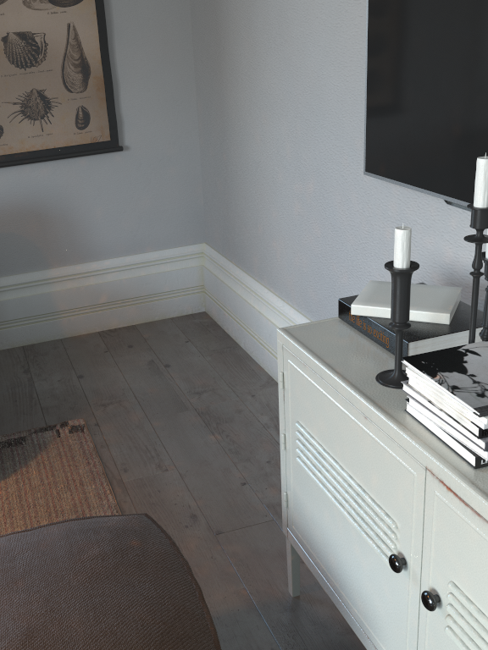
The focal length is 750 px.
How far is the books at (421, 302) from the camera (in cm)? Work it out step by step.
Endpoints: (357, 295), (458, 305)
Physical size ~ 21.9 cm
Size in pixels = sqrt((458 - 357)**2 + (305 - 295)**2) = 101 px
Distance from the camera = focal length * physical size / size in pixels = 750 * 21.9 / 101 = 162.6 cm
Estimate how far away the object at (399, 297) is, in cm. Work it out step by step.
Endpoints: (405, 226), (389, 388)
Physical size ~ 29.8 cm
Size in pixels = sqrt((405 - 389)**2 + (388 - 226)**2) = 163 px
Distance from the camera = focal length * physical size / size in pixels = 750 * 29.8 / 163 = 137.1 cm
